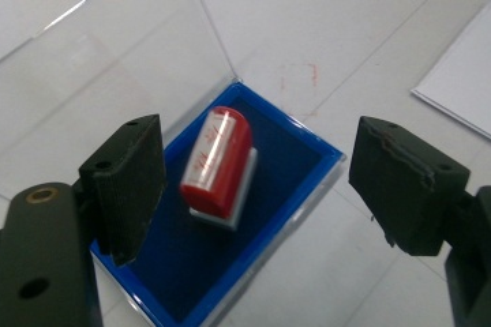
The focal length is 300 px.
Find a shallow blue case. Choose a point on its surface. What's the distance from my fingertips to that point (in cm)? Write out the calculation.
Where the fingertips would meet: pixel (251, 150), depth: about 10.8 cm
Shallow blue case: pixel (183, 275), depth: about 15.3 cm
Ahead = object depth - fingertip depth = 15.3 - 10.8 = 4.5 cm
Right of the fingertips: about -3.3 cm
Down from the fingertips: about 6.3 cm
Distance = sqrt(ahead^2 + right^2 + down^2) = sqrt(4.5^2 + (-3.3)^2 + 6.3^2) = 8.4 cm
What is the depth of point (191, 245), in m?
0.159
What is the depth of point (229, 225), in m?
0.152
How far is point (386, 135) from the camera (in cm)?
9.3
